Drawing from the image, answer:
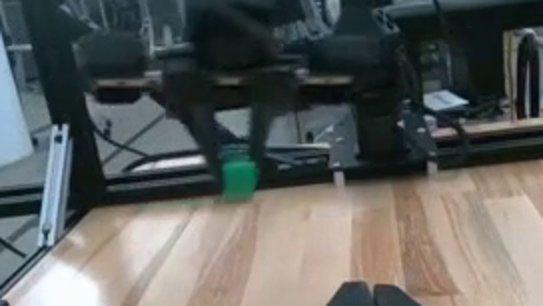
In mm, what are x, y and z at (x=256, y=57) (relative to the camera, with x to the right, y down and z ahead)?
(-9, -61, 424)

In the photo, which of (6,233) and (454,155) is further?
(6,233)

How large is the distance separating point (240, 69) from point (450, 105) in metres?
0.495

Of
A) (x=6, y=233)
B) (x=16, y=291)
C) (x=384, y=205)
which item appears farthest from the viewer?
(x=6, y=233)

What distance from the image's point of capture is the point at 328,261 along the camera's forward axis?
0.564m

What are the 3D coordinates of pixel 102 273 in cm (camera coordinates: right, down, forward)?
(-15.8, 11.3, 61.4)

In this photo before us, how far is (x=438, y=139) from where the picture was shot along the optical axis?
782mm

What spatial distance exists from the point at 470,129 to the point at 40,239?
52.7 centimetres

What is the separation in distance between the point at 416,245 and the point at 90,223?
1.274 feet

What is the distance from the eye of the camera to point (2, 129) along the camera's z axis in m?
3.738

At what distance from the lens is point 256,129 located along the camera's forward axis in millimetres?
433

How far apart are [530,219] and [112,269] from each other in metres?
0.392

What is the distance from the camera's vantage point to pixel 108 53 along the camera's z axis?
1.373ft

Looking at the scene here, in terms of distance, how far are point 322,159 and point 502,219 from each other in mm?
263

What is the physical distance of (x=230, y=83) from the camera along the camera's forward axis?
1.402 ft

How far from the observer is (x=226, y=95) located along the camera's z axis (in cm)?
42.8

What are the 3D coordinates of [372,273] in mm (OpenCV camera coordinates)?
(83, 99, 525)

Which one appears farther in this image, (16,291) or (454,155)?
(454,155)

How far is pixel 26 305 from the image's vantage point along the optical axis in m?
0.572

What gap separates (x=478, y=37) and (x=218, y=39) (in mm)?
871

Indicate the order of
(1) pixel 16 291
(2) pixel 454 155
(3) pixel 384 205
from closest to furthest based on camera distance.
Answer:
1. (1) pixel 16 291
2. (3) pixel 384 205
3. (2) pixel 454 155

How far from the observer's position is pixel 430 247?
55.7 centimetres

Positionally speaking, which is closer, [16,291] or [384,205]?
[16,291]
